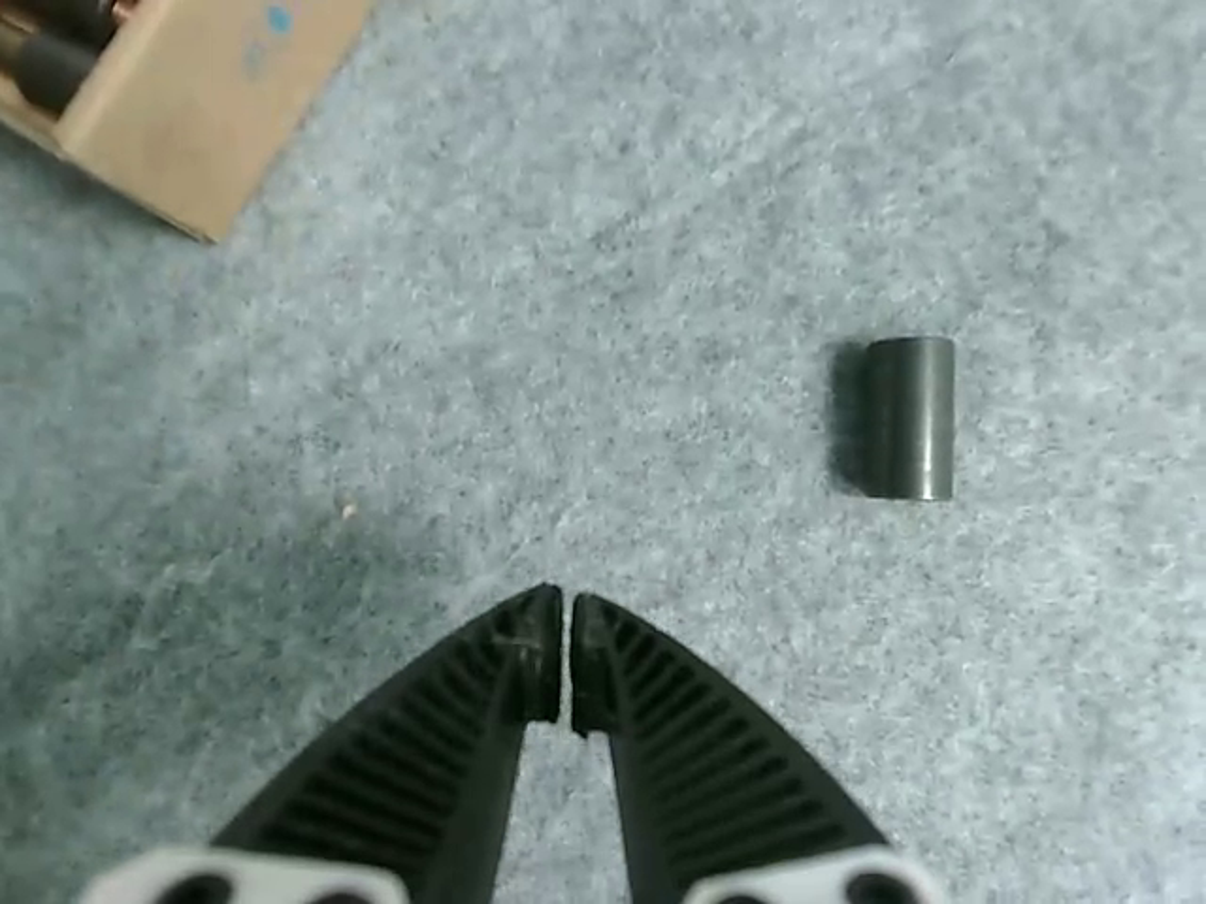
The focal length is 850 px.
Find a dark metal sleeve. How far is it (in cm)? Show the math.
Pixel: (911, 371)
Edges: (910, 338), (910, 498)
Size in pixels = 498 - 338 = 160 px
True size ~ 3.3 cm
Depth = focal length * true size / size in pixels = 850 * 3.3 / 160 = 17.5 cm
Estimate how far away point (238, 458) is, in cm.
19.6
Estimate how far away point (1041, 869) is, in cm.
18.4
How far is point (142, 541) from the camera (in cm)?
19.6
